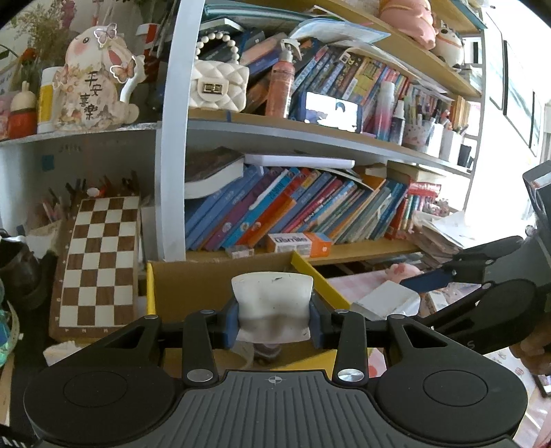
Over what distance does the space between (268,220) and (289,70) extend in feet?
1.06

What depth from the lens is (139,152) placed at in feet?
1.92

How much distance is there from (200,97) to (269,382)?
418 millimetres

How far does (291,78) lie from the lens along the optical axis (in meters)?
0.41

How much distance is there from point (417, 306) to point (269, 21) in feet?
1.70

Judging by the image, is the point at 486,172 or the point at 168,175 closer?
the point at 168,175

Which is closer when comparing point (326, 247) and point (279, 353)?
point (279, 353)

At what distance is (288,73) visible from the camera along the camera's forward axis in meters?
0.40

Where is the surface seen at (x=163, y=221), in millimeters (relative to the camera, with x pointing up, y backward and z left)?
(28, -399, 190)

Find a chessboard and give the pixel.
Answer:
(98, 262)

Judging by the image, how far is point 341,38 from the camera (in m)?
0.42

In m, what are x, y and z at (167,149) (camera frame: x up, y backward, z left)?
(0.137, -0.355, 0.169)

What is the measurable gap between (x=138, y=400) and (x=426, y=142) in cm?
72.5

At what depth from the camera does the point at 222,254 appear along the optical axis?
1.790 feet

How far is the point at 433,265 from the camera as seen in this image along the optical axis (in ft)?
2.26

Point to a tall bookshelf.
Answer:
(310,138)

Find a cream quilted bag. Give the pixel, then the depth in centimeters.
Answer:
(219, 83), 35.8 centimeters

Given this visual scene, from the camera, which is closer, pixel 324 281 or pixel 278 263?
pixel 324 281

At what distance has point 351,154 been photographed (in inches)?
29.96

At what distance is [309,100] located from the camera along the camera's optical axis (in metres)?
0.48
